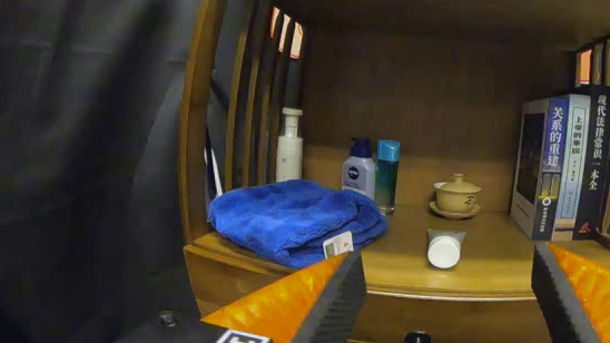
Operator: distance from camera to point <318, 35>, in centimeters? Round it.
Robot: 74
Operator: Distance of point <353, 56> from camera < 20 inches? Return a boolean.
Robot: False
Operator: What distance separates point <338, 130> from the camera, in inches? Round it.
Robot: 31
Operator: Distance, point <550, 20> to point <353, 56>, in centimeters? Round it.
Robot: 42
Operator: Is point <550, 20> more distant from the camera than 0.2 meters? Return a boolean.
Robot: True
